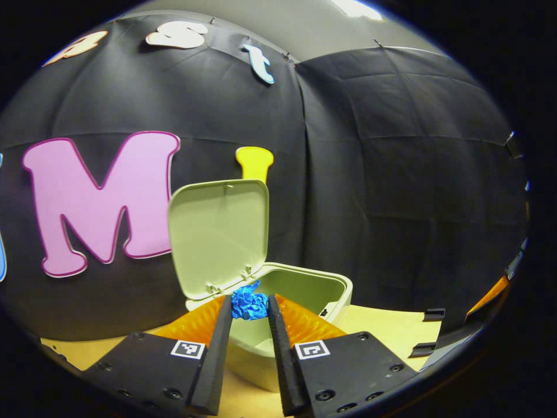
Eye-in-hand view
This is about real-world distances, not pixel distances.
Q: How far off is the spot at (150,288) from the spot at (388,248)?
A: roughly 70.6 cm
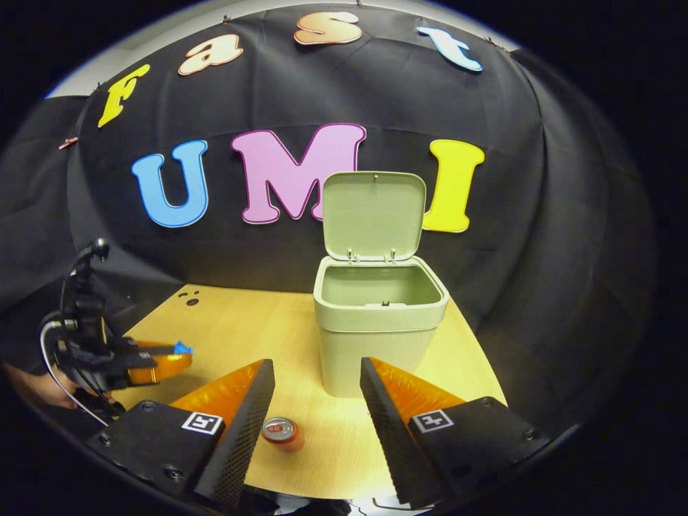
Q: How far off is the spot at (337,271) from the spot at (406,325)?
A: roughly 21.3 cm
